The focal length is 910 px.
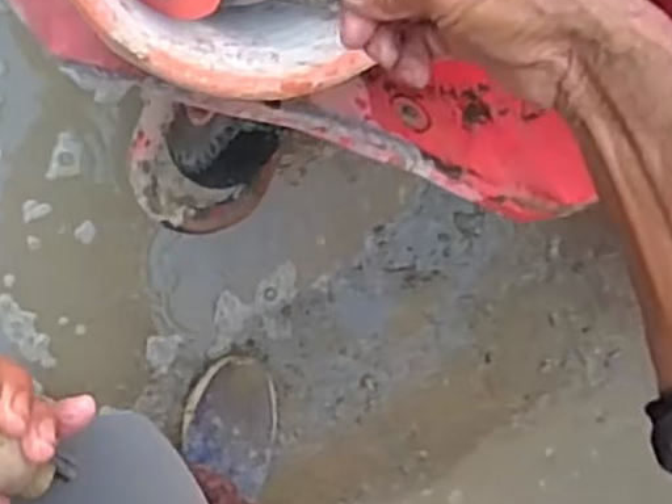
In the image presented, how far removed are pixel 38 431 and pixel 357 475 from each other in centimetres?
85.2

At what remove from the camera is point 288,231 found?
115.6cm

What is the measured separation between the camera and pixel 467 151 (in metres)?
0.76

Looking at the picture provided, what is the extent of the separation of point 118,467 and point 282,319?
663 millimetres

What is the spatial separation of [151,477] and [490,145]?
0.41 metres

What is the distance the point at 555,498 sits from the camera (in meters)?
1.31

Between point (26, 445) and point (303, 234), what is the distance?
788mm

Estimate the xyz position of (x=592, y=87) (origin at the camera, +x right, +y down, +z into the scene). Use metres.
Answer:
(0.108, -0.072, 0.405)

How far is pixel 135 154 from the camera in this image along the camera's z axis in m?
0.94

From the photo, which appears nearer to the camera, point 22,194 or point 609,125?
point 609,125

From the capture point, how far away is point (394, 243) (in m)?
1.19

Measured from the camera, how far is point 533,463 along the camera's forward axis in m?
1.29

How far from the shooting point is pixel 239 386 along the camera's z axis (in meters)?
1.10

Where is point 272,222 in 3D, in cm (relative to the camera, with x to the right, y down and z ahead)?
(-8.2, -3.8, 114.9)

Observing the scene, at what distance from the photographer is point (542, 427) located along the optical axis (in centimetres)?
127.8

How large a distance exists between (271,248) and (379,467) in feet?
1.01

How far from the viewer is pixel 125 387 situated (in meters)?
1.11

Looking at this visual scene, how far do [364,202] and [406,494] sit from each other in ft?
1.23

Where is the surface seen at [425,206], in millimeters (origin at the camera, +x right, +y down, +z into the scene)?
(110, -61, 1195)
